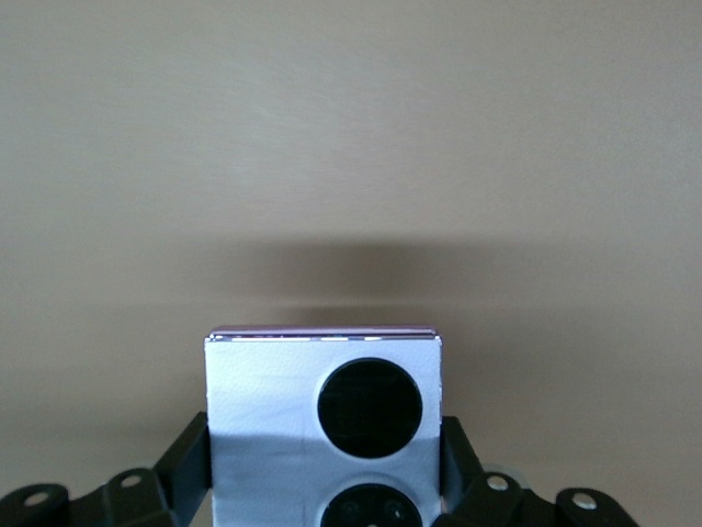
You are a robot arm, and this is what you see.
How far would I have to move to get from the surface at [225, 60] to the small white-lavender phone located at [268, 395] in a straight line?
Straight line: 0.149 m.
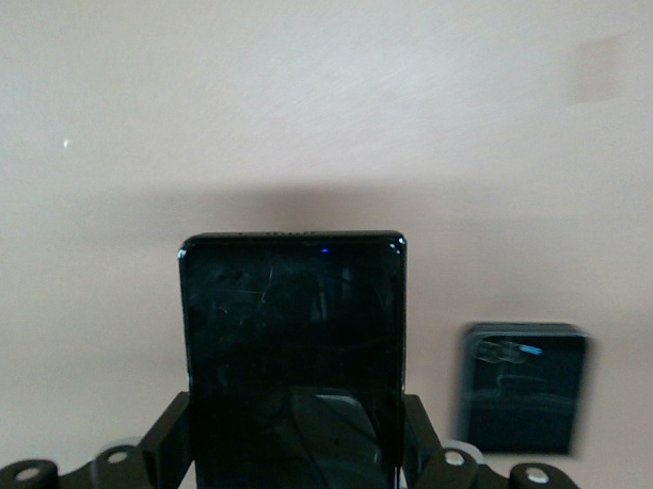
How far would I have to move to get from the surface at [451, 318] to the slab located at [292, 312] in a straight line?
Straight line: 0.140 m.
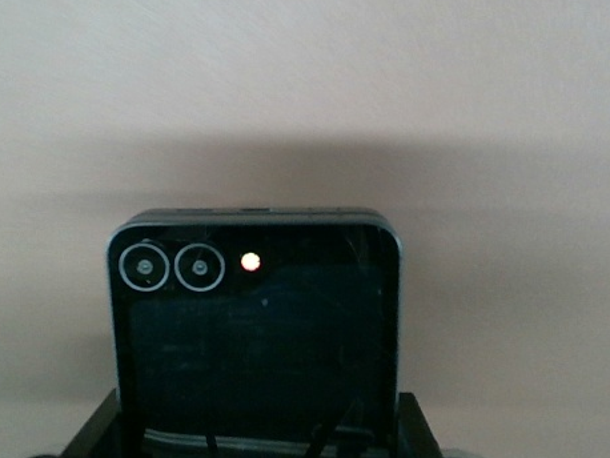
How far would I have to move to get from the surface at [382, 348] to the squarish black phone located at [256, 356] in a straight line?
Straight line: 0.032 m.
